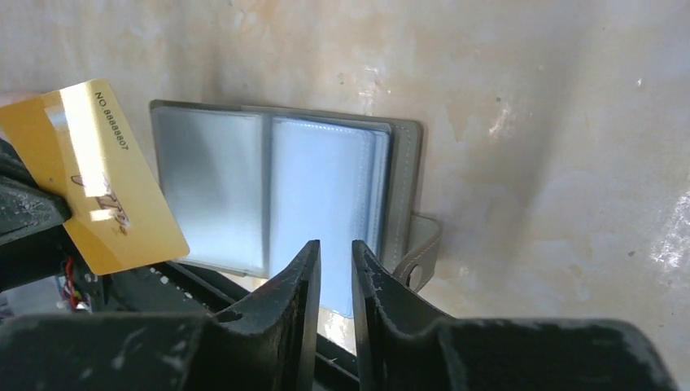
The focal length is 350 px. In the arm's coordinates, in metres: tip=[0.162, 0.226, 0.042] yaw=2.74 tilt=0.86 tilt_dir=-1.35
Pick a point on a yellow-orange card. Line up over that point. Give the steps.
Yellow-orange card: pixel (65, 128)
Spot straight below the gripper: (360, 234)
Gap right in the image ≈ -0.100 m
Gap up in the image ≈ 0.048 m
Image right, in the arm's axes = (cos(yaw), sin(yaw)) = (cos(2.74), sin(2.74)) = (-0.920, 0.391)
Image up, in the arm's axes = (-sin(yaw), cos(yaw)) = (-0.391, -0.920)
Move = gap right × image right + gap up × image up = -0.100 × (-0.920, 0.391) + 0.048 × (-0.391, -0.920) = (0.073, -0.083) m
Target = tip + move = (0.162, 0.226) + (0.073, -0.083) = (0.235, 0.143) m
Length of the move = √(0.073² + (-0.083)²) = 0.111 m
Already lined up (within 0.02 m)? 0.111 ≥ 0.02, so no
